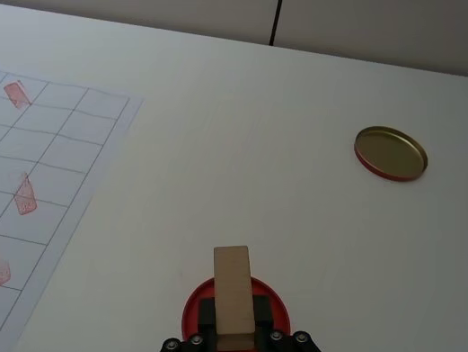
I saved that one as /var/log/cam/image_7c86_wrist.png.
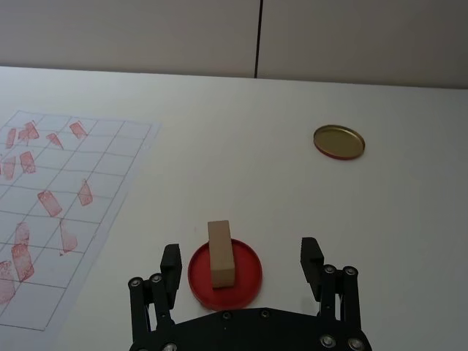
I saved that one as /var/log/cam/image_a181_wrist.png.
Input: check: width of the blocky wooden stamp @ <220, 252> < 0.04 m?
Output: yes
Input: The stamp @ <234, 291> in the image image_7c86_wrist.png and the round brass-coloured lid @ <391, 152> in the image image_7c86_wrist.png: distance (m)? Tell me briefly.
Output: I'd say 0.224 m.
